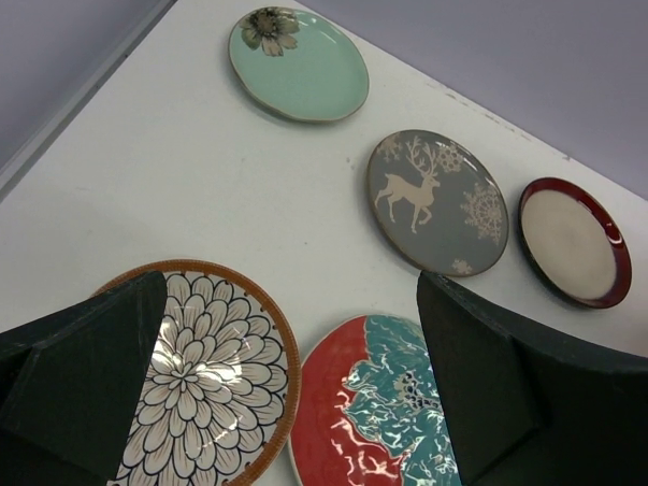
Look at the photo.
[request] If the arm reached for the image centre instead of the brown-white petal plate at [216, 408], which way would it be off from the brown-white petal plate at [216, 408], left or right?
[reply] right
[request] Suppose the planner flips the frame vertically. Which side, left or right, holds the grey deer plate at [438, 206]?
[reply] right
